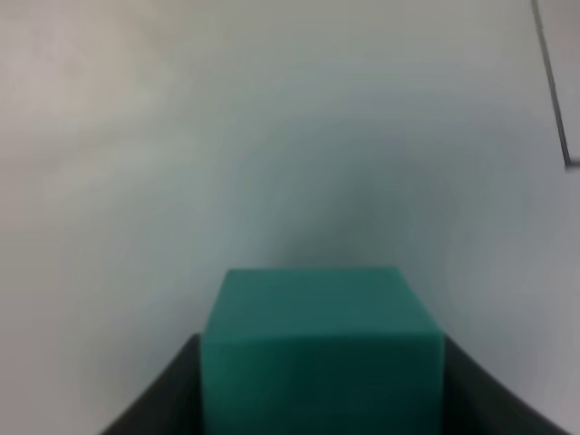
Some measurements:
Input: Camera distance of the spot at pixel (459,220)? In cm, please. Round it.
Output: 21 cm
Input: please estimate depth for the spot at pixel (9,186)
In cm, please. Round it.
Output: 18 cm
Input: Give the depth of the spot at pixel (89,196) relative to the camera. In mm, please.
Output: 187 mm
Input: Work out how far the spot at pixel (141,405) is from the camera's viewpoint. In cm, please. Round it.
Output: 11 cm
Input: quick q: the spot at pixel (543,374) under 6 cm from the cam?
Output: no
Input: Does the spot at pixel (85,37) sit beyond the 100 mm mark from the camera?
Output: yes
